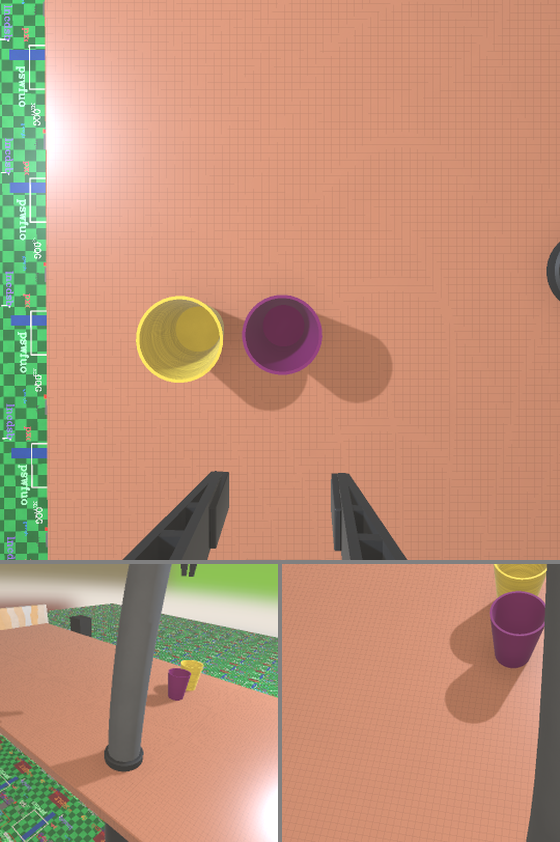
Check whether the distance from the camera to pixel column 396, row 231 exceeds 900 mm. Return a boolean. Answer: False
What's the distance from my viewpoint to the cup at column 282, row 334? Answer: 532 mm.
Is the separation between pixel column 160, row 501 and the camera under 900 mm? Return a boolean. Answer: True
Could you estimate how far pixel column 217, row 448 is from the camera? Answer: 538 mm.
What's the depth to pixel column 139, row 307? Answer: 539 mm.
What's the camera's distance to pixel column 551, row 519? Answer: 530 mm.
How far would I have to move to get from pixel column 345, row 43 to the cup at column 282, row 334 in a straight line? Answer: 334 mm.
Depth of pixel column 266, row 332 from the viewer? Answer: 532 mm.
